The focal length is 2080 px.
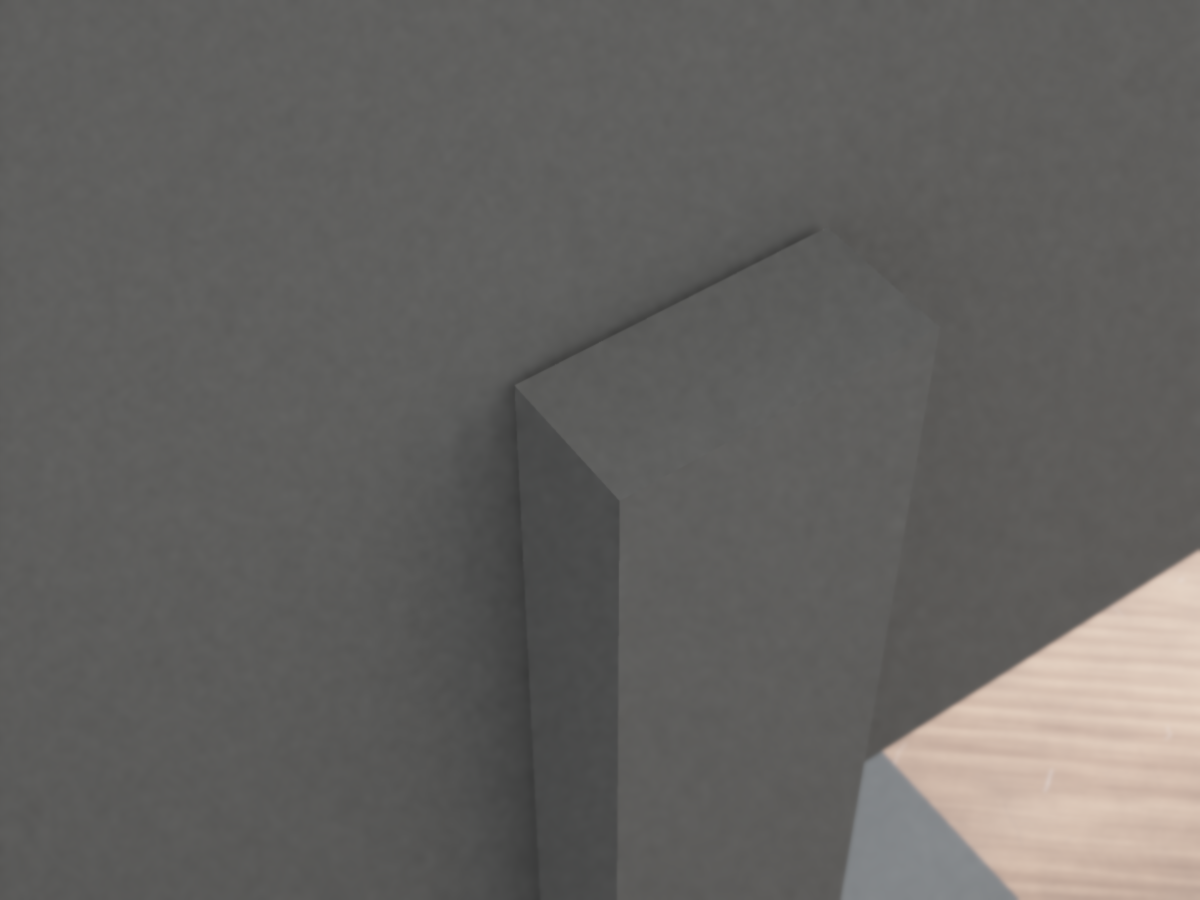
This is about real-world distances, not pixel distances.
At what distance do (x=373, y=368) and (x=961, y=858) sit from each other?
32.3 cm

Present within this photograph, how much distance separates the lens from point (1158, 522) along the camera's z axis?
46.1 centimetres

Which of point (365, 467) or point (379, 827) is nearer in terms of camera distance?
point (365, 467)

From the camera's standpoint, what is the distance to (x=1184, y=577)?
2.016 feet

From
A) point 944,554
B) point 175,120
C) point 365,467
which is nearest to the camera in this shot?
point 175,120

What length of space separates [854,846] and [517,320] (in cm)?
30.2

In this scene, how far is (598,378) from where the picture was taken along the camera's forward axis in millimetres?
286

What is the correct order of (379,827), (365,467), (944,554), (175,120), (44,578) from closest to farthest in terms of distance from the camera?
(175,120), (44,578), (365,467), (379,827), (944,554)

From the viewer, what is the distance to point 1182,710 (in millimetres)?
584

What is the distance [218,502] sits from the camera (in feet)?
0.88

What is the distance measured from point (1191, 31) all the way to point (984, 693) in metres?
0.29

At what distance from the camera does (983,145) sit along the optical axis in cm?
31.9

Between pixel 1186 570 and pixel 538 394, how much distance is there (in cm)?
38.1

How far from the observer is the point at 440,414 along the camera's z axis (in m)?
0.28

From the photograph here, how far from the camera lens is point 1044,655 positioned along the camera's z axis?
0.60 m

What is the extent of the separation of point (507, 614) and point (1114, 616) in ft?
1.07

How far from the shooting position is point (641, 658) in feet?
0.99

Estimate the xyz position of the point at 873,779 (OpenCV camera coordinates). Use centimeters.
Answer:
(7.3, 8.8, 55.8)

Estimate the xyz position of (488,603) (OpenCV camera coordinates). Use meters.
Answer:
(-0.017, 0.024, 0.320)

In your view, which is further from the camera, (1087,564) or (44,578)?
(1087,564)

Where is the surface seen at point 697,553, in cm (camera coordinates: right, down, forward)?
(1.4, 1.5, 29.3)

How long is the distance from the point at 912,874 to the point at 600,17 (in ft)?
1.12

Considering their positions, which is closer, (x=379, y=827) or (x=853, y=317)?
(x=853, y=317)
